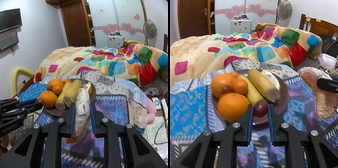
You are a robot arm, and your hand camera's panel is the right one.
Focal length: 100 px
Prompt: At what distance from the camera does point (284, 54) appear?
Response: Point (284, 54) is at a depth of 563 mm.

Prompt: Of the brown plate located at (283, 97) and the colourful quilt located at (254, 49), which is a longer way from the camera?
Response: Looking at the brown plate located at (283, 97) and the colourful quilt located at (254, 49), the one further back is the colourful quilt.

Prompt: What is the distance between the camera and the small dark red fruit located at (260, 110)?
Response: Looking through the camera, the small dark red fruit located at (260, 110) is about 114 mm away.

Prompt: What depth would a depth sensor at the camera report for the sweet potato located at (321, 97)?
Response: Judging by eye, the sweet potato located at (321, 97) is 128 mm from the camera.

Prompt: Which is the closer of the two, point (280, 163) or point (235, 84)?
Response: Of the two, point (280, 163) and point (235, 84), the one nearest the camera is point (280, 163).

